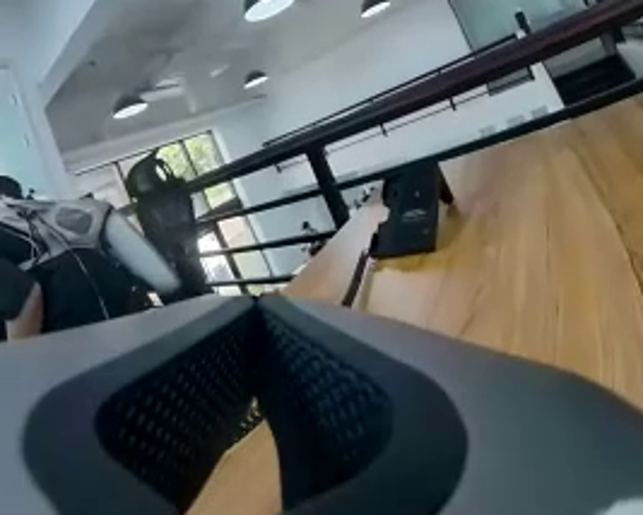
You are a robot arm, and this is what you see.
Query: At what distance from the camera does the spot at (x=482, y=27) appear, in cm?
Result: The spot at (x=482, y=27) sits about 520.4 cm away.
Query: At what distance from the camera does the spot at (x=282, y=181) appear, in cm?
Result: The spot at (x=282, y=181) sits about 663.8 cm away.
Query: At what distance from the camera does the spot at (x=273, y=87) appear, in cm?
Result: The spot at (x=273, y=87) sits about 672.0 cm away.
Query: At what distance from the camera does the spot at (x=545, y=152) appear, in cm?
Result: The spot at (x=545, y=152) sits about 74.1 cm away.
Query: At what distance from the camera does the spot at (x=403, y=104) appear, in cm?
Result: The spot at (x=403, y=104) sits about 109.9 cm away.
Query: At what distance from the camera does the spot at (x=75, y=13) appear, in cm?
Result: The spot at (x=75, y=13) sits about 156.7 cm away.
